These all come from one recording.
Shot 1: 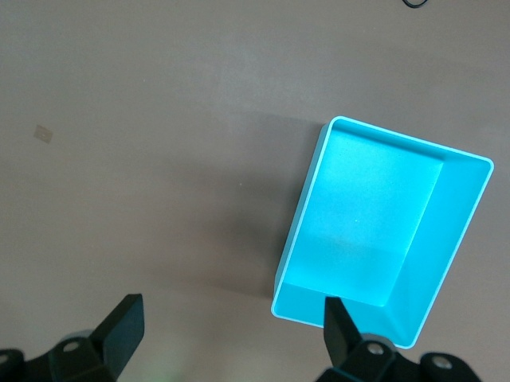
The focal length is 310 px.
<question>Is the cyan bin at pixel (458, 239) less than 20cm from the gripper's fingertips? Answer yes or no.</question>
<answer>No</answer>
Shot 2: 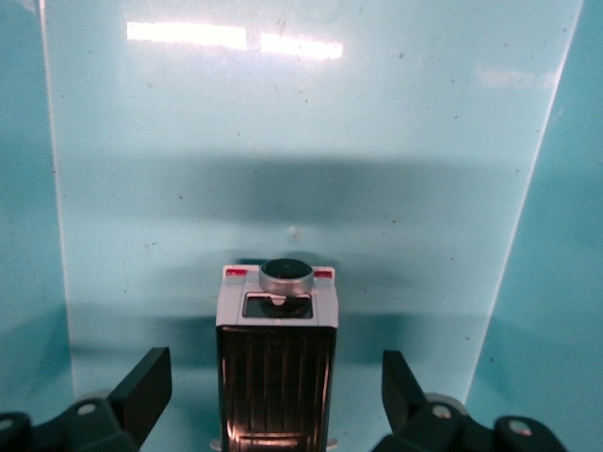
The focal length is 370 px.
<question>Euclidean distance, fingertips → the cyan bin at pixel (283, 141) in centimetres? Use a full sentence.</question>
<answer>The gap between the jaw tips and the cyan bin at pixel (283, 141) is about 9.7cm.</answer>
